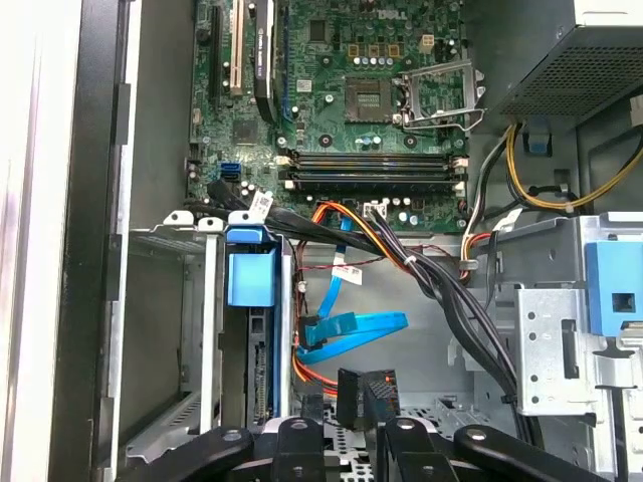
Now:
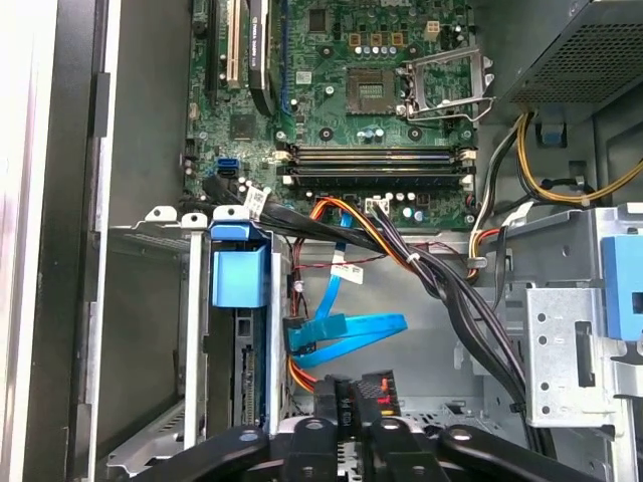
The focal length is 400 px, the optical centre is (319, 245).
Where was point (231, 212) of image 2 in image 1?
[245, 217]
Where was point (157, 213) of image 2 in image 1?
[174, 217]
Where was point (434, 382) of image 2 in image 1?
[427, 378]
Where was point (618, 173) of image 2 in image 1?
[599, 181]
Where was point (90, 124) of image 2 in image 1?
[112, 132]
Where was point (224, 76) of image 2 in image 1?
[227, 83]
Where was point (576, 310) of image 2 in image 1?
[562, 309]
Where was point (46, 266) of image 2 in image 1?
[71, 267]
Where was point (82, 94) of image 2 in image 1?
[105, 104]
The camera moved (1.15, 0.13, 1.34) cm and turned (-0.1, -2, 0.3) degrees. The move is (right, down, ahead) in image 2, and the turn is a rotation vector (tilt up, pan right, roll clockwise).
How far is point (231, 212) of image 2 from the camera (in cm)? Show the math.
In image 1: (245, 217)
Lens distortion: small
Corrected for the turn = (245, 217) rotated by (0.1, 2, -0.3) degrees = (259, 217)
Parallax in x = 259 - 231 = 28 px
Pixels from centre = 259 - 319 = -60 px
Depth = (focal length · move right - pixels from centre · move ahead) / parallax = (400 · 1.15 - (-60) · 1.34) / 28 = (460 - (-80.4)) / 28 = 540.4 / 28 = 19.3 cm
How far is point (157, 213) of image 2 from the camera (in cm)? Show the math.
In image 1: (174, 217)
Lens distortion: small
Corrected for the turn = (174, 217) rotated by (0.1, 2, -0.3) degrees = (189, 217)
Parallax in x = 189 - 157 = 32 px
Pixels from centre = 189 - 319 = -130 px
Depth = (focal length · move right - pixels from centre · move ahead) / parallax = (400 · 1.15 - (-130) · 1.34) / 32 = (460 - (-174.2)) / 32 = 634.2 / 32 = 19.8 cm
